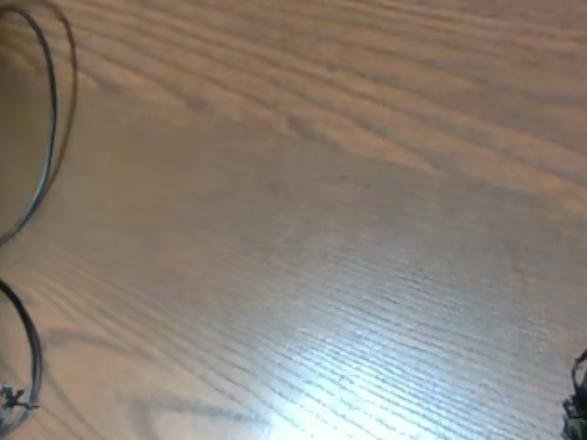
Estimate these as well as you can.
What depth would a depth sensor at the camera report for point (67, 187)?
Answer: That's 17.9 inches.
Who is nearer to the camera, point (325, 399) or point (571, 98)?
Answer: Point (571, 98) is the nearer one.
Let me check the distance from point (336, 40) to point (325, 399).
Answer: approx 8.7 inches
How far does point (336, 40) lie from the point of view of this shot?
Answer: Estimated at 14.4 inches.
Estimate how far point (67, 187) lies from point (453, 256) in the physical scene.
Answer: Best guess: 11.7 inches.
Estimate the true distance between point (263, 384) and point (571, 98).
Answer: Estimated: 9.6 inches.
